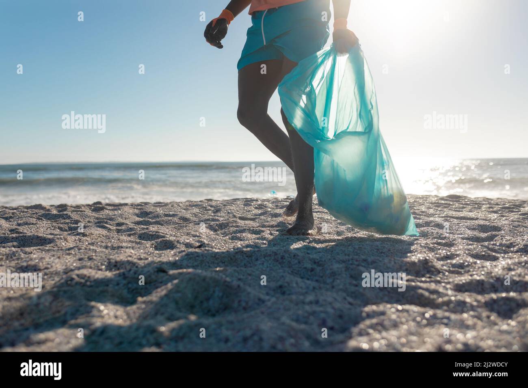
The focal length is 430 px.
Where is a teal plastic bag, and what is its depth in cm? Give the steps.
Location: (347, 140)
Edges: (313, 54), (383, 233)
Size in the image = sqrt((383 - 313)^2 + (233 - 54)^2) = 192 px
Physical size: about 80.5 cm
Distance = focal length * physical size / size in the image = 430 * 80.5 / 192 = 180.3 cm
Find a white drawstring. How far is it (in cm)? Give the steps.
Location: (263, 26)
Edges: (264, 10), (264, 45)
Size in the image = 45 - 10 = 35 px
Physical size: about 15.5 cm
Distance = focal length * physical size / size in the image = 430 * 15.5 / 35 = 190.4 cm
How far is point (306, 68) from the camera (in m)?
1.840
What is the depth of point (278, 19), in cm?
190.4
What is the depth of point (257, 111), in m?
1.992
